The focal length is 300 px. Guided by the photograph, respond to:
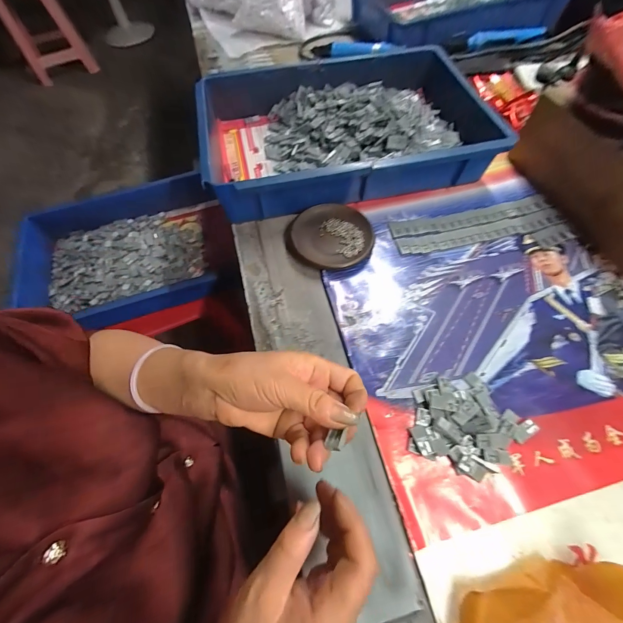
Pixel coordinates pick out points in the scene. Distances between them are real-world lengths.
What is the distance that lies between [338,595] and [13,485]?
213 millimetres

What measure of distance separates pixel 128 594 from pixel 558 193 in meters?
0.750

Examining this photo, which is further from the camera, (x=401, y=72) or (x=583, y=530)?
(x=401, y=72)

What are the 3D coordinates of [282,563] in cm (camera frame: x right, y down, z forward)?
(-1.8, 15.4, 18.2)

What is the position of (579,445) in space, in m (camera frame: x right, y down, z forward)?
(0.272, 0.136, 0.302)

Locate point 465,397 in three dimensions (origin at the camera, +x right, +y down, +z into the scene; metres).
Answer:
(0.163, 0.091, 0.315)

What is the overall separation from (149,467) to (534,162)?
68.7cm

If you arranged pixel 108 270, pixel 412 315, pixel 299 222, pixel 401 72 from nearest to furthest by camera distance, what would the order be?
1. pixel 412 315
2. pixel 299 222
3. pixel 401 72
4. pixel 108 270

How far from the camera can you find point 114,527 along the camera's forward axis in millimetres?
225

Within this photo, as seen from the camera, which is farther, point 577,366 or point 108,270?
point 108,270

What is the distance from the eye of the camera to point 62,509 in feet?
0.675

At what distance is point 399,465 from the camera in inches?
11.46

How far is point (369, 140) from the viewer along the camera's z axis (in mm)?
481

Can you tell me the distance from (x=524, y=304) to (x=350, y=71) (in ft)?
1.612

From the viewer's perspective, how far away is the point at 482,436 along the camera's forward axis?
0.967ft

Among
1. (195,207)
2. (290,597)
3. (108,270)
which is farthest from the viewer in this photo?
(195,207)

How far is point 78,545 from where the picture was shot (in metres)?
0.204

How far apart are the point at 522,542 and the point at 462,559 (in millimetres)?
57

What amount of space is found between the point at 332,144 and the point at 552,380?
46.1 cm

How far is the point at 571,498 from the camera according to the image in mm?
280

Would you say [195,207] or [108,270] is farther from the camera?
[195,207]

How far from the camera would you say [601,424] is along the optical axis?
31.0 cm

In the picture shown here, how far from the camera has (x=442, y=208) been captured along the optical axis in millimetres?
455
